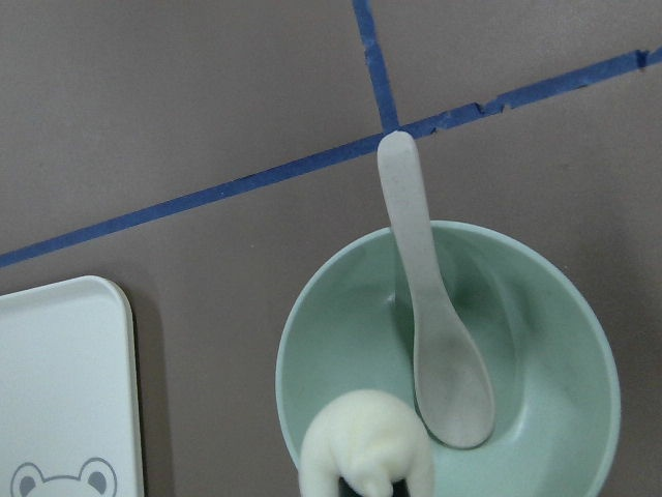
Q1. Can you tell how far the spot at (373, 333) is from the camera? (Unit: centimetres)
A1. 24.1

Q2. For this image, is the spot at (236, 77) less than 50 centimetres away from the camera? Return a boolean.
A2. true

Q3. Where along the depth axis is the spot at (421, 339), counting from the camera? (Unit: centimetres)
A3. 22.8

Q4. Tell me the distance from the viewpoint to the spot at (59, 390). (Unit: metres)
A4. 0.327

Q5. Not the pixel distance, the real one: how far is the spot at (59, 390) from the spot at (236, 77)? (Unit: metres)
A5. 0.244

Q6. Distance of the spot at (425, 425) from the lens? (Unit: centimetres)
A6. 23.7

